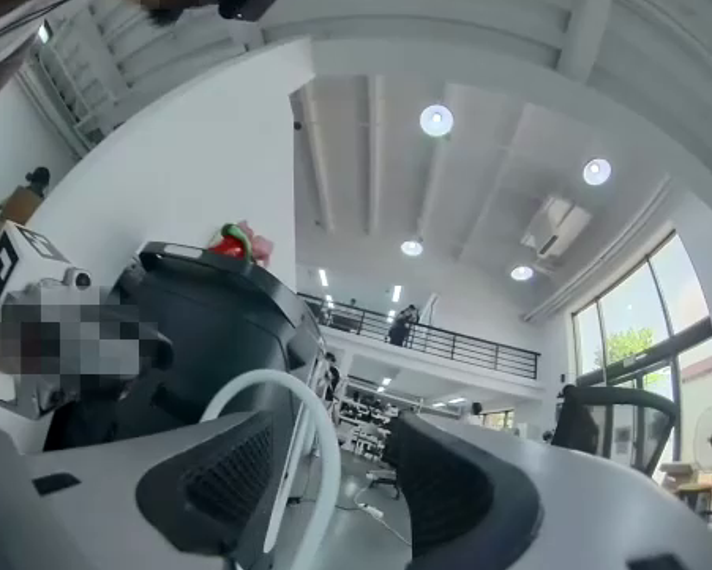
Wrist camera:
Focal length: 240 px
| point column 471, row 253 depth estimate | 6.51 metres |
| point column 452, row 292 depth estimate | 6.53 metres |
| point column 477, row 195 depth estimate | 5.19 metres |
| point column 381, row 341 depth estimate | 5.95 metres |
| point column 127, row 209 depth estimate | 0.43 metres |
